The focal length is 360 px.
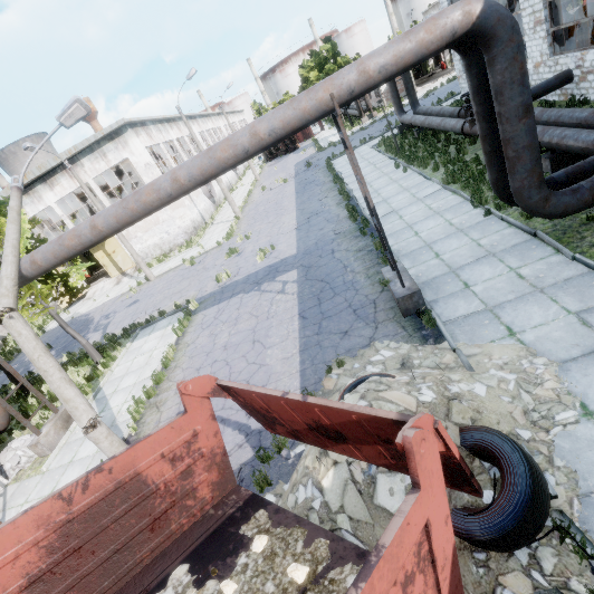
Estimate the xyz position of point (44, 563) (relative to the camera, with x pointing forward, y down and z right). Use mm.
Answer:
(3237, 2556, -2432)

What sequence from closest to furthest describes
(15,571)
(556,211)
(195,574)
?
(15,571)
(195,574)
(556,211)

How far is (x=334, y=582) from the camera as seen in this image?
330 centimetres

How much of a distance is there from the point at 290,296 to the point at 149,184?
6433mm

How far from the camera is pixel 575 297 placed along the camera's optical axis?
7041 millimetres

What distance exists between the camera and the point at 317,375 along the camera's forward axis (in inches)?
333

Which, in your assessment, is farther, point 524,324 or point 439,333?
point 439,333

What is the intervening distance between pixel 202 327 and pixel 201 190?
26193 millimetres

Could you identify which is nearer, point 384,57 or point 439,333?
point 384,57

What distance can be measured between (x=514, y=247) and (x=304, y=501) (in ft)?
25.8

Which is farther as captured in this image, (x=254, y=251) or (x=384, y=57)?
(x=254, y=251)

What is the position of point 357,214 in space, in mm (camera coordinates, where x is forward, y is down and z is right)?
(16186, -3647, 2664)

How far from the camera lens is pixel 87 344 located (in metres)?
15.5

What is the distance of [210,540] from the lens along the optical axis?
410 centimetres

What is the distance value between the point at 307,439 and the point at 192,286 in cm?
1596

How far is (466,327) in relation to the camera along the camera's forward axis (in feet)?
25.1

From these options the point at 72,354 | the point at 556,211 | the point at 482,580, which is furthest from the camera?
the point at 72,354

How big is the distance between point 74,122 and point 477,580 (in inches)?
487

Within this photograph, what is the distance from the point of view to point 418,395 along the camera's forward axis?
5.51m

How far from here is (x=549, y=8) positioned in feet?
50.9

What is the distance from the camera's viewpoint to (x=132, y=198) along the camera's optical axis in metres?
7.52

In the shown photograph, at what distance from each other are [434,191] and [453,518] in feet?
42.1

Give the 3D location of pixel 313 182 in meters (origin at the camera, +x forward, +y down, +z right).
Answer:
(27.35, -8.64, 1.15)
